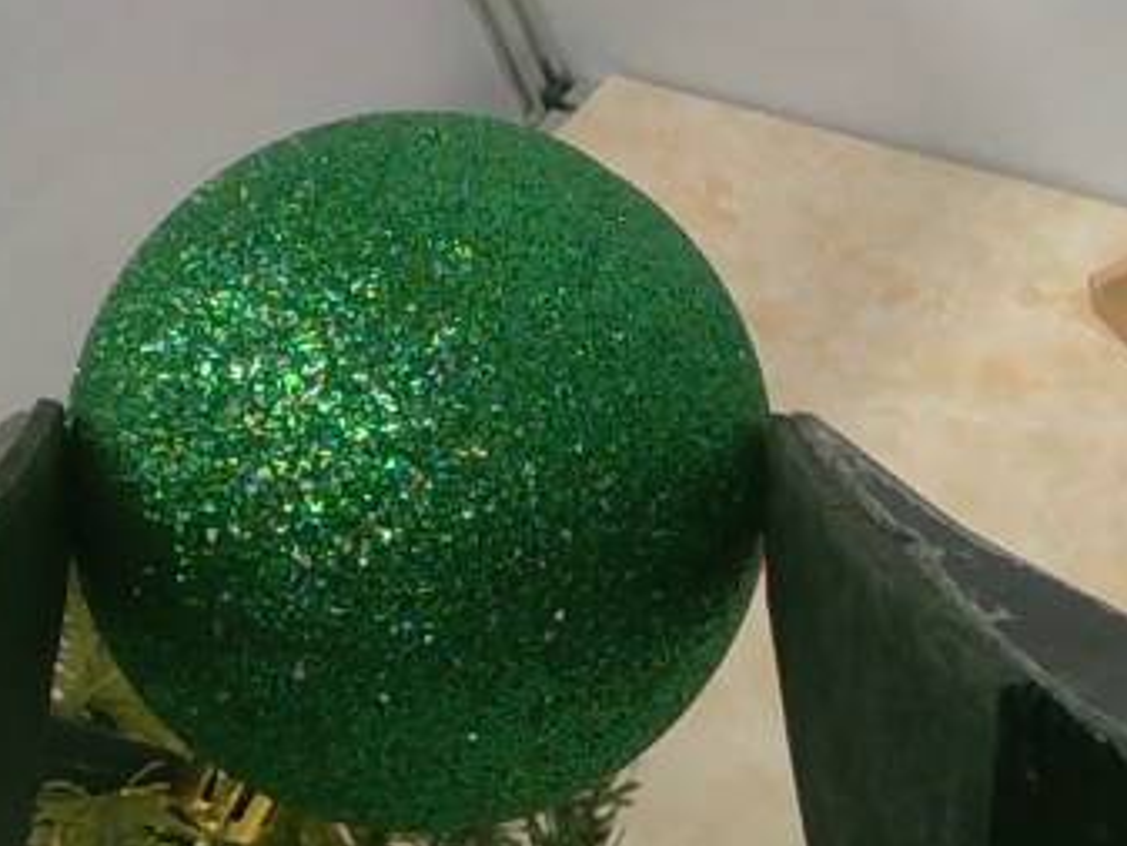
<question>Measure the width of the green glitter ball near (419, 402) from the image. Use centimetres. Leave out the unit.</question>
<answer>6.3</answer>
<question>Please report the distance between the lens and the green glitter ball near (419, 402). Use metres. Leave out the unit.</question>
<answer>0.125</answer>
